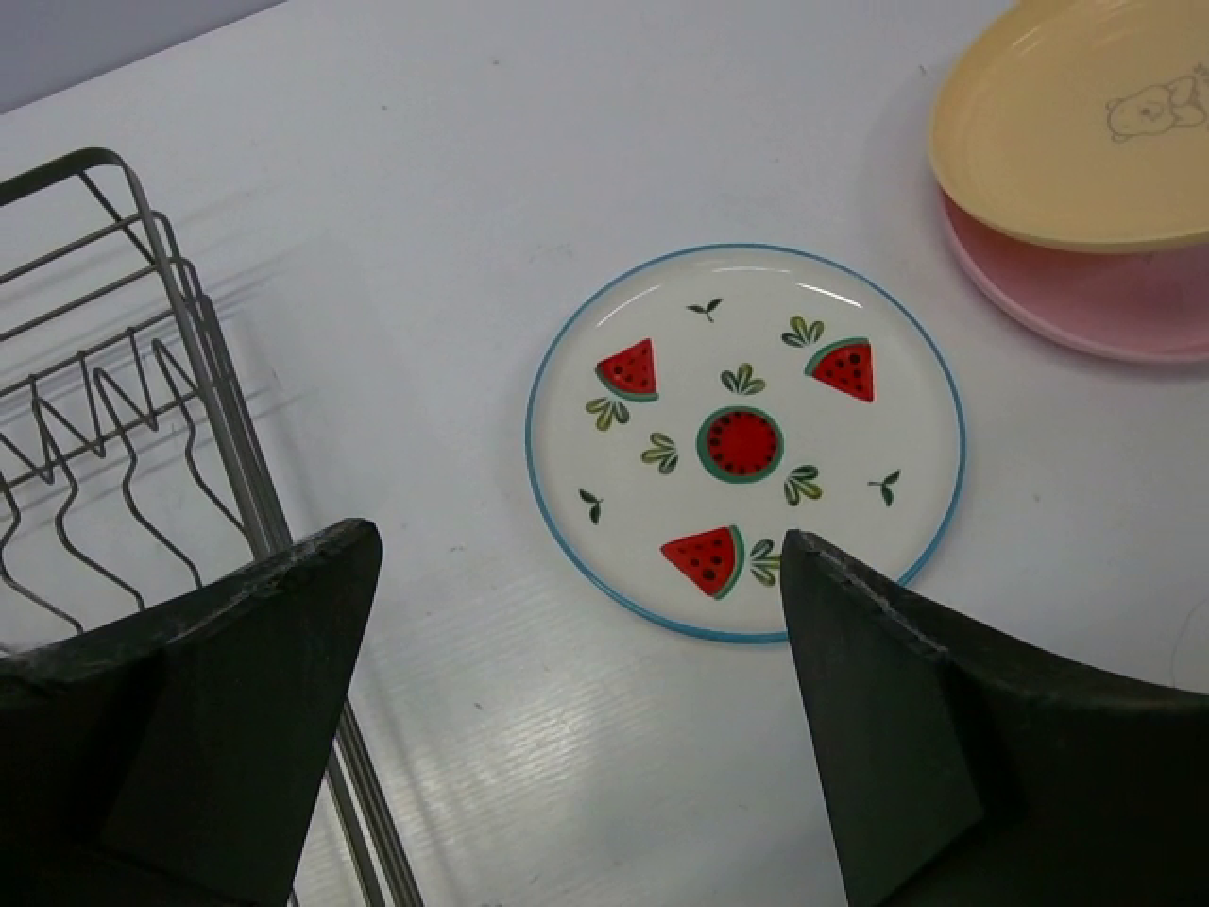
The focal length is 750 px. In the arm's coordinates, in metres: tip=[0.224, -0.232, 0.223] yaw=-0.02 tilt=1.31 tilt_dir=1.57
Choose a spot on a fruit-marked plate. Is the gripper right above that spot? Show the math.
Fruit-marked plate: at (741, 395)
Spot straight below the gripper: (621, 685)
Offset right in the image ≈ 0.061 m
Offset up in the image ≈ 0.140 m
Image right, in the arm's axes = (cos(yaw), sin(yaw)) = (cos(-0.02), sin(-0.02)) = (1.000, -0.020)
Image up, in the arm's axes = (-sin(yaw), cos(yaw)) = (0.020, 1.000)
Move = offset right × image right + offset up × image up = 0.061 × (1.000, -0.020) + 0.140 × (0.020, 1.000) = (0.064, 0.139) m
Goal = tip + move = (0.224, -0.232) + (0.064, 0.139) = (0.288, -0.093) m
Distance to move = √(0.064² + 0.139²) = 0.153 m
Lined up (within 0.02 m)? 0.153 ≥ 0.02, so no
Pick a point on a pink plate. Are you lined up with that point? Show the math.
Pink plate: at (1119, 307)
Spot straight below the gripper: (621, 685)
Offset right in the image ≈ 0.259 m
Offset up in the image ≈ 0.187 m
Image right, in the arm's axes = (cos(yaw), sin(yaw)) = (cos(-0.02), sin(-0.02)) = (1.000, -0.020)
Image up, in the arm's axes = (-sin(yaw), cos(yaw)) = (0.020, 1.000)
Move = offset right × image right + offset up × image up = 0.259 × (1.000, -0.020) + 0.187 × (0.020, 1.000) = (0.263, 0.182) m
Goal = tip + move = (0.224, -0.232) + (0.263, 0.182) = (0.487, -0.050) m
Distance to move = √(0.263² + 0.182²) = 0.320 m
Lined up (within 0.02 m)? 0.320 ≥ 0.02, so no
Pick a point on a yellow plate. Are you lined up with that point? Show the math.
Yellow plate: at (1072, 114)
Spot straight below the gripper: (621, 685)
Offset right in the image ≈ 0.233 m
Offset up in the image ≈ 0.272 m
Image right, in the arm's axes = (cos(yaw), sin(yaw)) = (cos(-0.02), sin(-0.02)) = (1.000, -0.020)
Image up, in the arm's axes = (-sin(yaw), cos(yaw)) = (0.020, 1.000)
Move = offset right × image right + offset up × image up = 0.233 × (1.000, -0.020) + 0.272 × (0.020, 1.000) = (0.238, 0.267) m
Goal = tip + move = (0.224, -0.232) + (0.238, 0.267) = (0.462, 0.035) m
Distance to move = √(0.238² + 0.267²) = 0.358 m
Lined up (within 0.02 m)? 0.358 ≥ 0.02, so no
